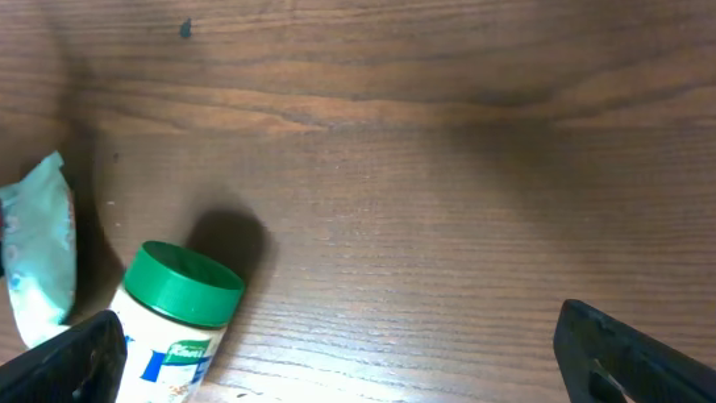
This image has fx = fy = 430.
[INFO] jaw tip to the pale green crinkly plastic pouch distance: 276 millimetres
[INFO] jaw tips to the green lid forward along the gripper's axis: 112 millimetres
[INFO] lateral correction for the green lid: left
